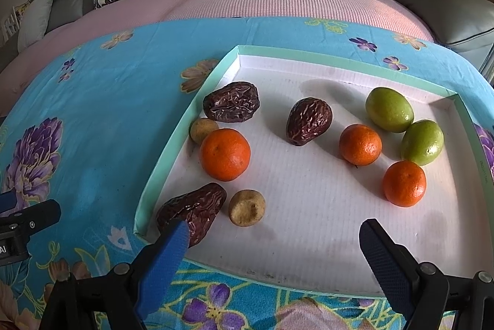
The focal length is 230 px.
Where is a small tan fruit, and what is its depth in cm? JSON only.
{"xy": [247, 204], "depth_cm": 14.6}
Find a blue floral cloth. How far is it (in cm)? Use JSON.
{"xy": [82, 140], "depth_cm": 20.5}
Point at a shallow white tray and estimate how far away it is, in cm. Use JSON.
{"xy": [303, 246], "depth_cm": 15.1}
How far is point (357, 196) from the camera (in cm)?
17.1
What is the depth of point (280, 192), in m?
0.174
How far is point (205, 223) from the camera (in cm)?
14.1
